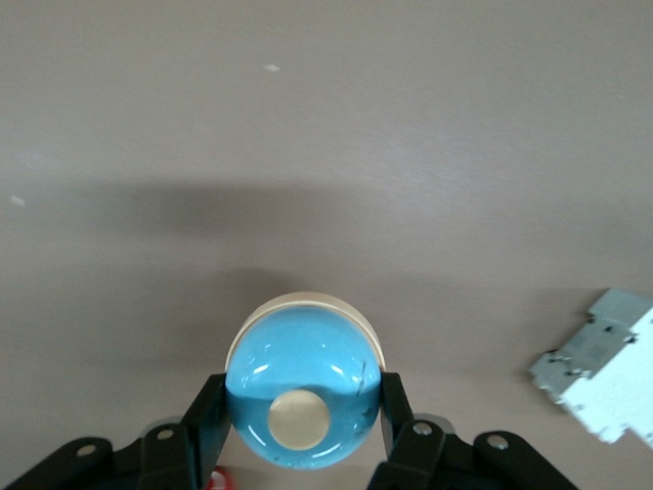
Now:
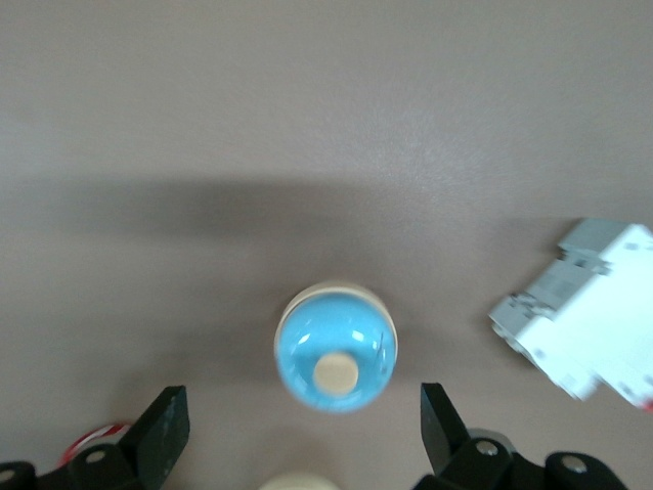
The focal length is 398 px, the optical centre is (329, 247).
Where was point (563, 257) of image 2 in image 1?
[592, 321]
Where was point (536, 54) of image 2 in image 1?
[570, 155]
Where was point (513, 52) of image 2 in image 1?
[551, 153]
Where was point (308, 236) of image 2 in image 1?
[377, 304]
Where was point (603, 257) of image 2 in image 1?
[631, 329]
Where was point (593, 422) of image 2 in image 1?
[617, 461]
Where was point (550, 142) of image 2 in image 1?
[581, 226]
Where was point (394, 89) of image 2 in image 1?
[453, 182]
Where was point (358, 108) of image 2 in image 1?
[423, 198]
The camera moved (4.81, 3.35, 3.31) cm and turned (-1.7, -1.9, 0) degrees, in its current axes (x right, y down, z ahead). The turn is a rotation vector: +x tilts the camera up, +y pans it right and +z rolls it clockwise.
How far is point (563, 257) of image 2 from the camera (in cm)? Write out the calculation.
In image 1: (592, 321)
Lens distortion: small
Without the rotation = (592, 321) rotated by (1.7, 1.9, 0) degrees = (610, 310)
Parallax in y = 310 - 257 = 53 px
Pixels from centre = 310 - 247 = 63 px
Depth = (focal length * move down - pixels from centre * move ahead) / parallax = (398 * 3.35 - 63 * 3.31) / 53 = (1333.3 - 208.53) / 53 = 1124.77 / 53 = 21.2 cm
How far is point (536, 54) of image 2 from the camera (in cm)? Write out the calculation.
In image 1: (570, 155)
Lens distortion: small
Without the rotation = (570, 155) rotated by (1.7, 1.9, 0) degrees = (590, 140)
Parallax in y = 140 - 54 = 86 px
Pixels from centre = 140 - 247 = -107 px
Depth = (focal length * move down - pixels from centre * move ahead) / parallax = (398 * 3.35 - (-107) * 3.31) / 86 = (1333.3 - (-354.17)) / 86 = 1687.47 / 86 = 19.6 cm
